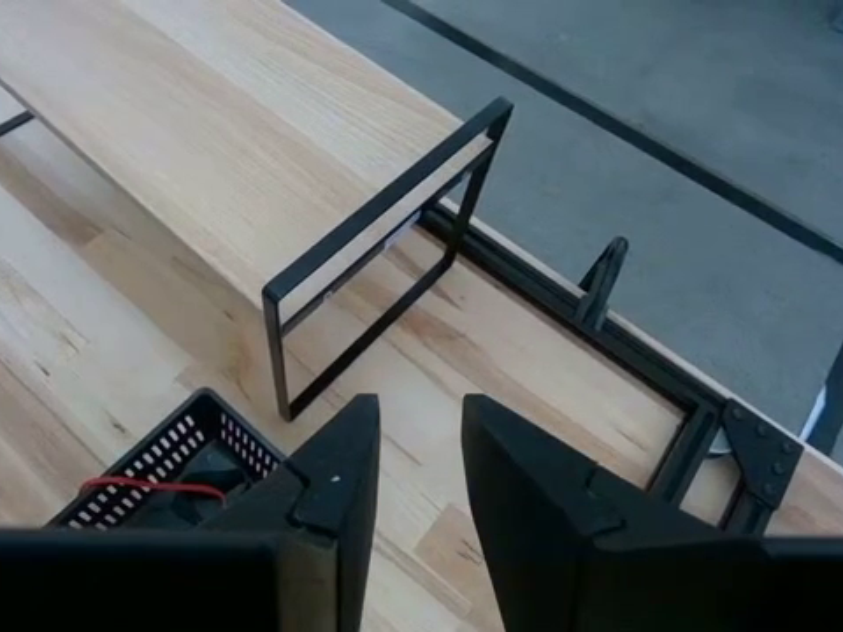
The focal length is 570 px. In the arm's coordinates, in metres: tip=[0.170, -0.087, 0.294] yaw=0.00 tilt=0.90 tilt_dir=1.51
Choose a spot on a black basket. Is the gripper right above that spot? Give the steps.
Black basket: at (204, 422)
Where the gripper would land: (349, 588)
Gap right in the picture ≈ -0.102 m
Gap up in the picture ≈ 0.099 m
Picture right, in the arm's axes = (cos(yaw), sin(yaw)) = (cos(0.00), sin(0.00)) = (1.000, 0.000)
Picture up, in the arm's axes = (-sin(yaw), cos(yaw)) = (0.000, 1.000)
Move = gap right · picture right + gap up · picture up = -0.102 · (1.000, 0.000) + 0.099 · (0.000, 1.000) = (-0.102, 0.099) m
Target = tip + move = (0.170, -0.087) + (-0.102, 0.099) = (0.068, 0.012) m
Length of the move = √((-0.102)² + 0.099²) = 0.142 m
Lined up (within 0.02 m)? 0.142 ≥ 0.02, so no
